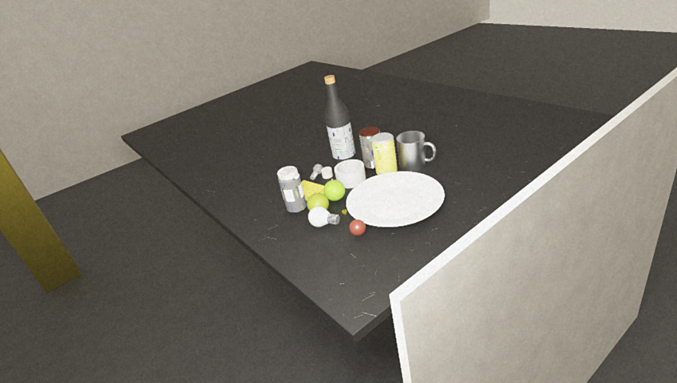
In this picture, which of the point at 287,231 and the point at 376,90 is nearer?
the point at 287,231

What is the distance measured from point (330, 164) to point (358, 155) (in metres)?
0.106

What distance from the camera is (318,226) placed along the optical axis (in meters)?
1.169

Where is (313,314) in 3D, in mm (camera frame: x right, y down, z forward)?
(-116, 570, 2018)

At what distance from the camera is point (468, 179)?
1253mm

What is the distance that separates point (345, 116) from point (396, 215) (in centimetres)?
37.1

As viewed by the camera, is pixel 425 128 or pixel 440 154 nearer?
pixel 440 154

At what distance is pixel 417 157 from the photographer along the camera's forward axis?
4.327 ft

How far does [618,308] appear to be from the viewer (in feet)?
4.823

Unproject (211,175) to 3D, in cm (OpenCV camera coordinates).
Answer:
(-45.8, -5.9, 157.3)

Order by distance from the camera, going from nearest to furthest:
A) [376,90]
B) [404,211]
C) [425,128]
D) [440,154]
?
[404,211] → [440,154] → [425,128] → [376,90]

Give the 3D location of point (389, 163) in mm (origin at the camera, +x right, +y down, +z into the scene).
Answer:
(156, -83, 1322)

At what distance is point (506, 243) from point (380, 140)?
0.597 m

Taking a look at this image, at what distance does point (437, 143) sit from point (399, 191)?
0.310 metres

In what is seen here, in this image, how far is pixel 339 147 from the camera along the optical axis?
4.552 ft

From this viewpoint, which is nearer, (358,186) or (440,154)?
(358,186)

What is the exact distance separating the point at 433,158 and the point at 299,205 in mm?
428

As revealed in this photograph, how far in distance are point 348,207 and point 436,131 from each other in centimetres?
53.5

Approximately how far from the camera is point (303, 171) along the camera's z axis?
147.4 cm

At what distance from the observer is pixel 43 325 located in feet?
7.512

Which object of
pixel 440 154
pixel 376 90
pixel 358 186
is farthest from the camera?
pixel 376 90

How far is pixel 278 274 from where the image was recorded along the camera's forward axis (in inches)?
42.43

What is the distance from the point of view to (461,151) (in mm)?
1398
